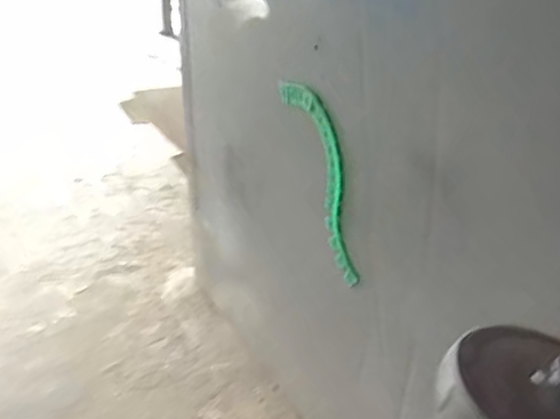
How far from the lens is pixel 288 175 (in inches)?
64.03

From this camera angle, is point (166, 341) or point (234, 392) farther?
point (166, 341)

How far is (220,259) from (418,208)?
0.968 m

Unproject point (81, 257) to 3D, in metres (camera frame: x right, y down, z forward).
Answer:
(-0.705, 0.172, 2.417)

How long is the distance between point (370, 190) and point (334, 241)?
19.1 centimetres

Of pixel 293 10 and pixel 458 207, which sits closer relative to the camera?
pixel 458 207

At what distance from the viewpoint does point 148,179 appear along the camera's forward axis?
2810mm

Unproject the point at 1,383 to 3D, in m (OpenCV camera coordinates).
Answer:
(-0.765, 0.478, 1.858)

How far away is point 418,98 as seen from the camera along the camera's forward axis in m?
1.058

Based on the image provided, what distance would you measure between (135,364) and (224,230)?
46.5 cm

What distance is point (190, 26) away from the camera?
5.609 ft

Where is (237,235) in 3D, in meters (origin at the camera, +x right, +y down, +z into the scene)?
(-0.118, 0.074, 1.869)

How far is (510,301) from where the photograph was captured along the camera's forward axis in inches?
37.36

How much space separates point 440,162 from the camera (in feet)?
3.344

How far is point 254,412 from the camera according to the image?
174.9 centimetres

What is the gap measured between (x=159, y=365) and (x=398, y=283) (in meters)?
0.971

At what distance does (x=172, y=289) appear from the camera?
2.243 m

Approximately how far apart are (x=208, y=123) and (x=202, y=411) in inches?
30.32

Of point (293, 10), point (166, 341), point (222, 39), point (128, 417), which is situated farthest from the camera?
point (166, 341)

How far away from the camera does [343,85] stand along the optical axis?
121.5 cm

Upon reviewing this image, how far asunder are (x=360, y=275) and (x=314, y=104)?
13.67 inches

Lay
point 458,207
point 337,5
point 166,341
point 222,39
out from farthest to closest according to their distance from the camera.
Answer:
point 166,341
point 222,39
point 337,5
point 458,207

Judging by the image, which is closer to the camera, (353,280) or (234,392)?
(353,280)
